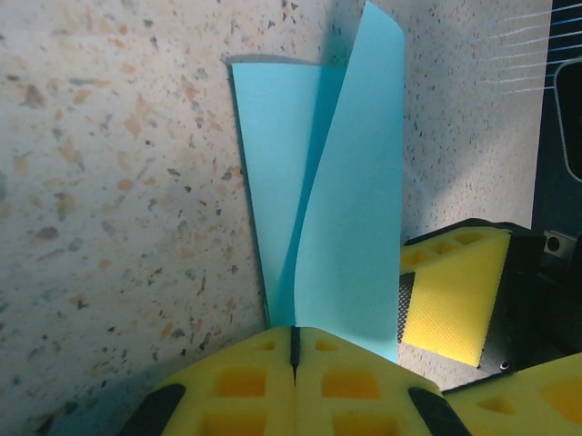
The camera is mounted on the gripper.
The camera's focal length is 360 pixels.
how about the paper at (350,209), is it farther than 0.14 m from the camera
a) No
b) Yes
a)
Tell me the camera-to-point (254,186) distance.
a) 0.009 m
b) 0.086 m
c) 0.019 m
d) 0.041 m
b)
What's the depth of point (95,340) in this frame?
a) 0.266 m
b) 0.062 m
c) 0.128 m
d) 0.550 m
b)
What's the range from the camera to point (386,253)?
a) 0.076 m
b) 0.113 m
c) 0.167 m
b)
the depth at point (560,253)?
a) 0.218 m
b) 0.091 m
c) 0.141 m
c)
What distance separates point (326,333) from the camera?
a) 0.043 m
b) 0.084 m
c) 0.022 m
b)
